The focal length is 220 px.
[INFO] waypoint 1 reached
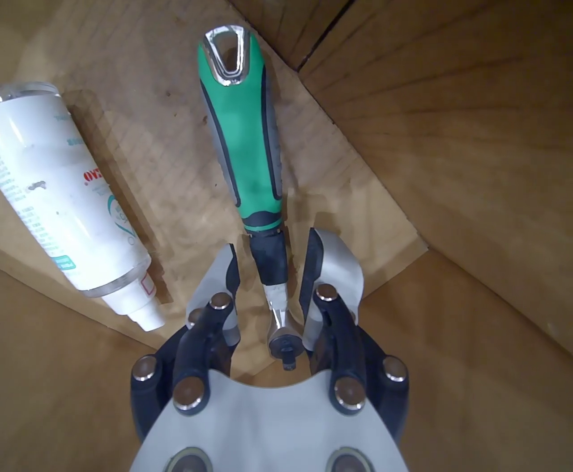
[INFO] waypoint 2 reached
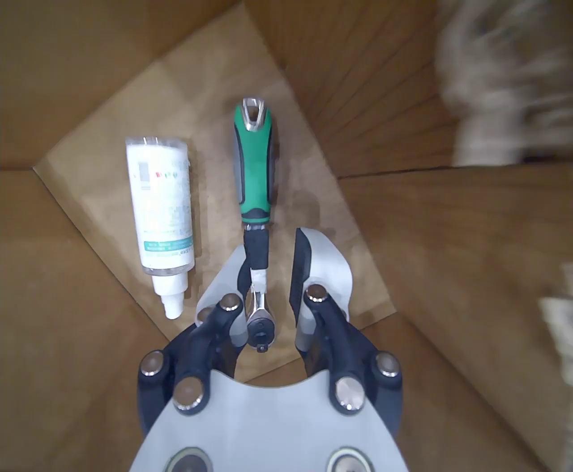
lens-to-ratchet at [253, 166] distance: 6 inches
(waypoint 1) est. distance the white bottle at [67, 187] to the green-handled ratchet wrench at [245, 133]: 3 inches
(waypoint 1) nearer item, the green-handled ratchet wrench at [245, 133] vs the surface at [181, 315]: The green-handled ratchet wrench at [245, 133]
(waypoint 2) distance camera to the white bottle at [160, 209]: 6 inches
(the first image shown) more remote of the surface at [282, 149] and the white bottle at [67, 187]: The surface at [282, 149]
